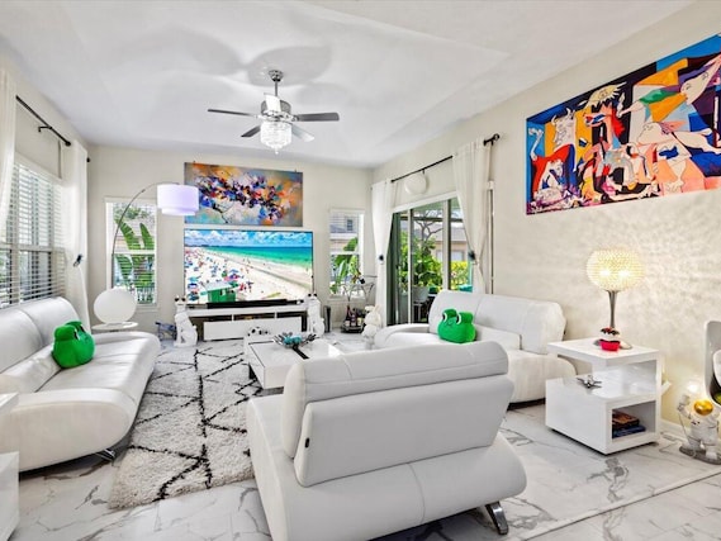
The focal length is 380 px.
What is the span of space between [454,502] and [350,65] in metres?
3.24

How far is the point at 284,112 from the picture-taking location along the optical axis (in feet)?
11.1

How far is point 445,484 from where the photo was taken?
152 centimetres

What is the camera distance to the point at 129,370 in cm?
277

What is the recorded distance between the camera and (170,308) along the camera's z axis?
5.65 metres

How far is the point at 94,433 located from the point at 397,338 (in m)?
2.74

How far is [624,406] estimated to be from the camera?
2440 millimetres

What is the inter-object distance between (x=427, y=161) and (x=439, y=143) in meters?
0.31

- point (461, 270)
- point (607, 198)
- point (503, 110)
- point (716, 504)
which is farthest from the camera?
point (461, 270)

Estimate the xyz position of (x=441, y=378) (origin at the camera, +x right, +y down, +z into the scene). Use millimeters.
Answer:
(309, 414, 1492)

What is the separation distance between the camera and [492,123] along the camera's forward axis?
4268mm

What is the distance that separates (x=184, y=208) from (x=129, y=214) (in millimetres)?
1360

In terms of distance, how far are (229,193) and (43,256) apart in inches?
102

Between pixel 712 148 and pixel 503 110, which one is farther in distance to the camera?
pixel 503 110

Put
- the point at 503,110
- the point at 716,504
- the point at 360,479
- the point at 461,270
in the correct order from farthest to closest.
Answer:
the point at 461,270 > the point at 503,110 > the point at 716,504 > the point at 360,479

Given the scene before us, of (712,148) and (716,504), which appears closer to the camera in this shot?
(716,504)

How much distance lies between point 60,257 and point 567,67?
18.2ft

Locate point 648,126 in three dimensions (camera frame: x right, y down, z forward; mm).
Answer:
(2046, -1030, 2831)

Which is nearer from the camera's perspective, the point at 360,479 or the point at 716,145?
the point at 360,479

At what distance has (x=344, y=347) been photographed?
5.07 m

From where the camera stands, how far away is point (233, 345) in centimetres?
519

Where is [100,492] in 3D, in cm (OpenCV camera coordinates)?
(-133, 114, 192)

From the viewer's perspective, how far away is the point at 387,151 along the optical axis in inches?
230
